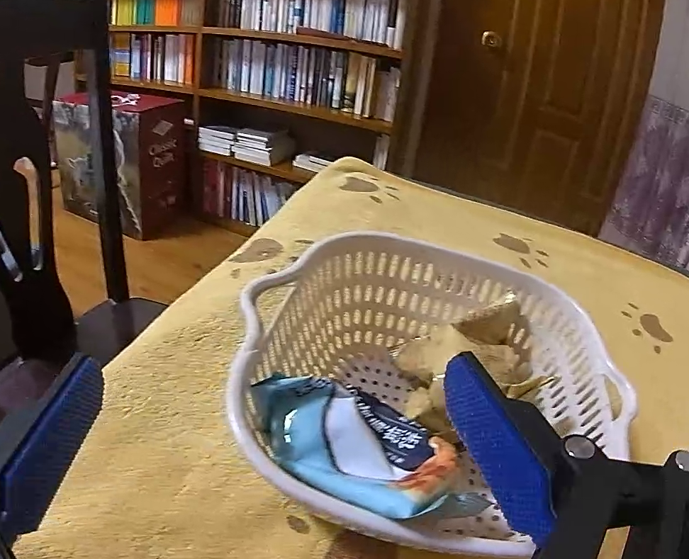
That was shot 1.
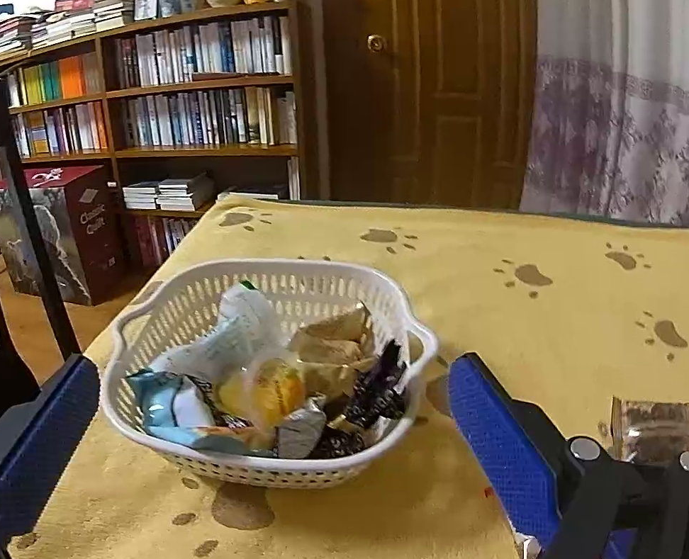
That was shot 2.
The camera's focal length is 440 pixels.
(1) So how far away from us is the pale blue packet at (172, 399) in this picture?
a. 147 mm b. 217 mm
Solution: b.
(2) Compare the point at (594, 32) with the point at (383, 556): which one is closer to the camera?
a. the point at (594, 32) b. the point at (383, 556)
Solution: b.
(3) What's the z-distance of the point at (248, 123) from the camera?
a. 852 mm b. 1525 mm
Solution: b.
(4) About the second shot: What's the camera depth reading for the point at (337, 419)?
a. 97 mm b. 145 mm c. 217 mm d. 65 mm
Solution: c.
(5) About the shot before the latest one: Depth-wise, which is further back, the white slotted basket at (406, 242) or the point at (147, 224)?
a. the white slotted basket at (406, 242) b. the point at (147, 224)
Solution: b.
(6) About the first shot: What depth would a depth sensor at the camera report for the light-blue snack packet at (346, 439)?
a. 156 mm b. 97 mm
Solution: a.
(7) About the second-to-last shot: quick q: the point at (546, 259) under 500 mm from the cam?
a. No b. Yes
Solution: b.
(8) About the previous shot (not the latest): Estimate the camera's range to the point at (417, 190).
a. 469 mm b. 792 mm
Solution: a.
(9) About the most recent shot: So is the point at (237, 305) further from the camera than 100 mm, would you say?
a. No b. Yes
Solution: b.
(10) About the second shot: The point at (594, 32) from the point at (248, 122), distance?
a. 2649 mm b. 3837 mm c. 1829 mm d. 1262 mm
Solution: d.
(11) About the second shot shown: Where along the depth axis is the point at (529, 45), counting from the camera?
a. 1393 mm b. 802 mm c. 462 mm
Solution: a.
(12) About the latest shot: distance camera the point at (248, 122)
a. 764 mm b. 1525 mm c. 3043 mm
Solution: b.
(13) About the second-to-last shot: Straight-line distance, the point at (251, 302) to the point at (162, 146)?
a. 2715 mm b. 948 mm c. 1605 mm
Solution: c.
